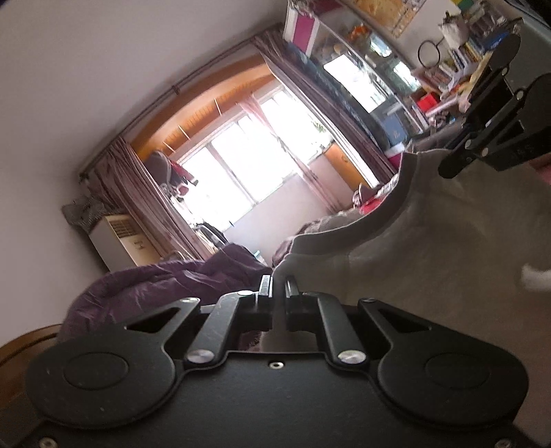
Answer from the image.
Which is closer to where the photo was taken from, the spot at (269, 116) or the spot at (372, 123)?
the spot at (372, 123)

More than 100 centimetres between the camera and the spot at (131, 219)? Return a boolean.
true

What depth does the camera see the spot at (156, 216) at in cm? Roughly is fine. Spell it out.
two hundred twenty-nine centimetres

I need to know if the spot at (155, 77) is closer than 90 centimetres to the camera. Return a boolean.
false

